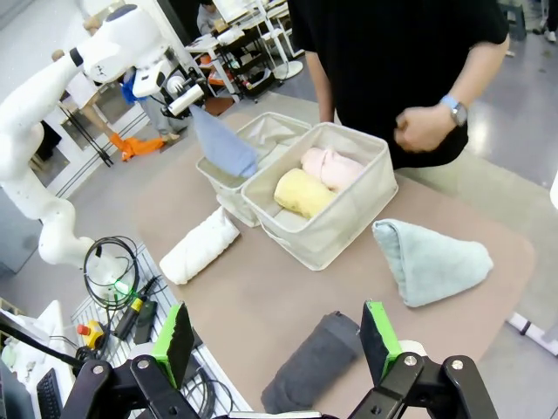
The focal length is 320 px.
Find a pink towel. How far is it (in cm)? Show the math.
Position in the image: (328, 166)
Opposite edges: (322, 182), (338, 153)
Apparent size = sqrt((338 - 322)^2 + (182 - 153)^2) = 33 px
True size: about 7.8 cm
Distance = focal length * true size / apparent size = 320 * 7.8 / 33 = 75.6 cm
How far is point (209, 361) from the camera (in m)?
0.767
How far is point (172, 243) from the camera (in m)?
0.895
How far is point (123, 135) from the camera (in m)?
3.963
